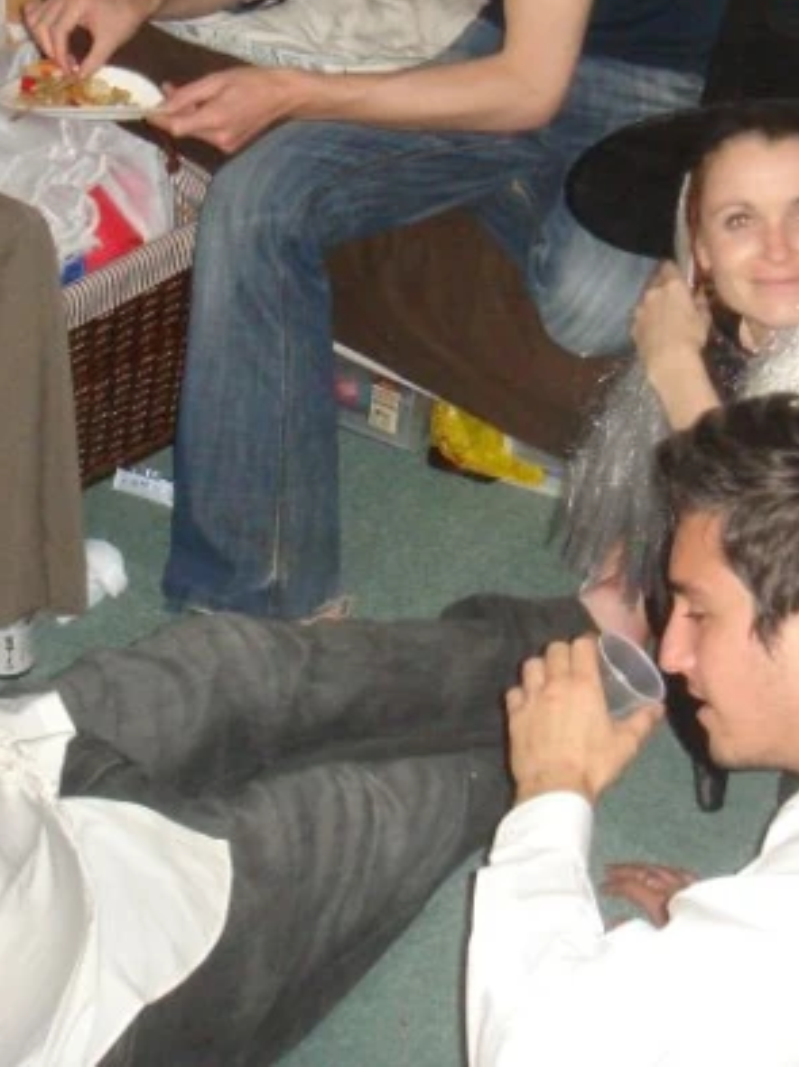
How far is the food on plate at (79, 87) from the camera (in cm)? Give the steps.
Endpoints: (18, 82), (131, 93)
True span ≈ 15.6 cm
Span in pixels = √((131 - 18)² + (93 - 82)²) = 114 px
Focal length ≈ 1920 px
Distance = focal length · true span / span in pixels = 1920 · 15.6 / 114 = 262.7 cm
